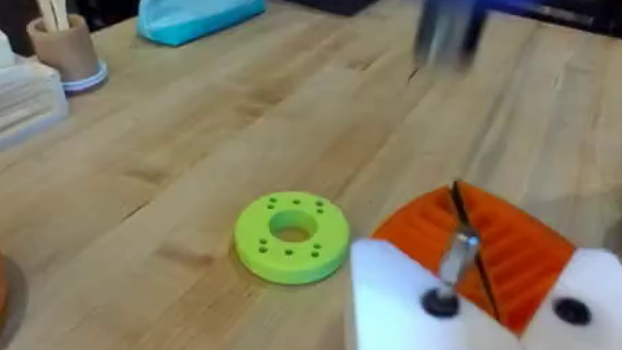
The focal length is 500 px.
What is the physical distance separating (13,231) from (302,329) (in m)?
0.24

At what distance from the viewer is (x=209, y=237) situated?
402 mm

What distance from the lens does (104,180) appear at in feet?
1.48

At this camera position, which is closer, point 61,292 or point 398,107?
point 61,292

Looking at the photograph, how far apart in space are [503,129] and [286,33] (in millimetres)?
352

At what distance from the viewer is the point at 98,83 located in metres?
0.59

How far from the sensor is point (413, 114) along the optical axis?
57.8 cm

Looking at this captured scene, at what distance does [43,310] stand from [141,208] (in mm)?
112

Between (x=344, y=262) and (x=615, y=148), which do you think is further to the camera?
(x=615, y=148)

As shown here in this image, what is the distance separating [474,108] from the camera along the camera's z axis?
1.966ft

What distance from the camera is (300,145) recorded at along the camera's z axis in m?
0.51

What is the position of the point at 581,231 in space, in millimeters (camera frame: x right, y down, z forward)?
(235, 49, 431)

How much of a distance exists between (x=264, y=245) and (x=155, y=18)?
0.43 m

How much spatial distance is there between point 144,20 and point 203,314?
1.514 feet

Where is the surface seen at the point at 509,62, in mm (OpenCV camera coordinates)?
(283, -159, 711)

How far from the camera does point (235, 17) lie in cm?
75.1

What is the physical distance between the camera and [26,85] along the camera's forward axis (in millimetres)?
497

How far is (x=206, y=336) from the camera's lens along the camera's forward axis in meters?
0.33

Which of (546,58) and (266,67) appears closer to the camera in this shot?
(266,67)

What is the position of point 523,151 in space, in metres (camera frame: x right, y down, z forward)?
(0.226, -0.025, 0.529)

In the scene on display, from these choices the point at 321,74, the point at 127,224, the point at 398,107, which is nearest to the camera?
the point at 127,224

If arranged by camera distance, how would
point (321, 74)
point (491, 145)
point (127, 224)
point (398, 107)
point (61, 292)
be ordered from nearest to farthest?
point (61, 292)
point (127, 224)
point (491, 145)
point (398, 107)
point (321, 74)

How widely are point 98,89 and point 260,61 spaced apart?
0.20 meters
